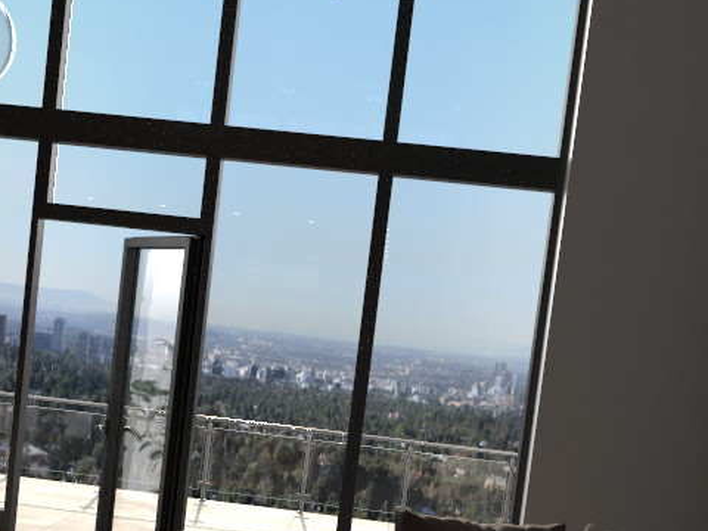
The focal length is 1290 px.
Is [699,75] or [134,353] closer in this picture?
[699,75]

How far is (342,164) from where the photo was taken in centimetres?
649

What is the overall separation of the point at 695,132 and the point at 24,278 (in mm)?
3352

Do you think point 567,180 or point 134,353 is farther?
point 134,353

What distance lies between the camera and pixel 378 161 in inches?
255

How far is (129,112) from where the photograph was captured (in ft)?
21.8

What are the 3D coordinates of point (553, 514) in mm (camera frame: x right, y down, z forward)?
(962, 1193, 6200)

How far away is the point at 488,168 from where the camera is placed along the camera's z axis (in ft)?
21.2

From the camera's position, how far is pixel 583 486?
6207mm

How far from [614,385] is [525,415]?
452mm

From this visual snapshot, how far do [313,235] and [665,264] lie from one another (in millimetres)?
1701

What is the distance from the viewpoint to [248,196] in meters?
6.60

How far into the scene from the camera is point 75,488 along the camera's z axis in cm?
1087

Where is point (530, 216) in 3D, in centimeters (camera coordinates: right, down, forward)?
(86, -23, 656)

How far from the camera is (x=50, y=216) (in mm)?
6513

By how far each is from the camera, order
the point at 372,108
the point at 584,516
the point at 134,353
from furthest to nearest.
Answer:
1. the point at 134,353
2. the point at 372,108
3. the point at 584,516

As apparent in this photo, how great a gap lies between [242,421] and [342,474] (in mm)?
586

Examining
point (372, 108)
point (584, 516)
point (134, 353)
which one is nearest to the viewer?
point (584, 516)

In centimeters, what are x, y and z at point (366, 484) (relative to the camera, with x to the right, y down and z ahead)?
(7, 111, 650)

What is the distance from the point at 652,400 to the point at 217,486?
2.18 meters

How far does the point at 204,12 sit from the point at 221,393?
1.90 m

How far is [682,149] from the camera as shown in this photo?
629cm
